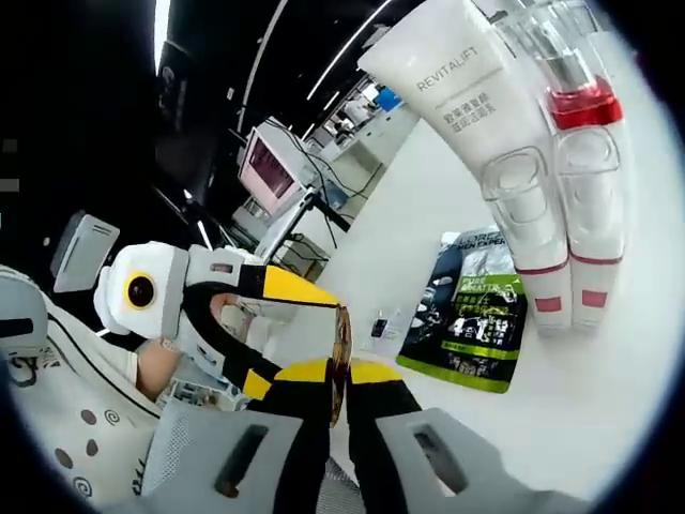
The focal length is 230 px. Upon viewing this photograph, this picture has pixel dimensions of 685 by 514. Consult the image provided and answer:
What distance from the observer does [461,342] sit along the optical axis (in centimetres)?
15.3

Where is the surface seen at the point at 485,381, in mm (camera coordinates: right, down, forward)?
(101, 87, 115)

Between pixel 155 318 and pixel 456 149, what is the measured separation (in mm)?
218

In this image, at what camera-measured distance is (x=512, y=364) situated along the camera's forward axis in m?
0.11

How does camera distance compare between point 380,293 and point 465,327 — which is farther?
point 380,293

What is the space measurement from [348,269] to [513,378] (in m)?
0.34

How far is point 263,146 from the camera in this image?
544mm

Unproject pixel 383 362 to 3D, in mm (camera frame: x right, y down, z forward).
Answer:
(44, 106, 208)

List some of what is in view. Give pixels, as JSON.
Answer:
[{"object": "sachet", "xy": [341, 359]}]

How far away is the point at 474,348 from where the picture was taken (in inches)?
5.51

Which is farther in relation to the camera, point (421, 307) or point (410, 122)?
point (410, 122)

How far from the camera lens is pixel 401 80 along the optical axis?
0.232 feet

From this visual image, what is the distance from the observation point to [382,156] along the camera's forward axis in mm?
2763

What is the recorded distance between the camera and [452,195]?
298 millimetres

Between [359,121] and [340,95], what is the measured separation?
1.40 meters

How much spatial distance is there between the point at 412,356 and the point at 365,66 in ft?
0.71

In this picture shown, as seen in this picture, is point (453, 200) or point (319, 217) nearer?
point (453, 200)

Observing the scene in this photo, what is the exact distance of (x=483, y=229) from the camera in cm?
20.8
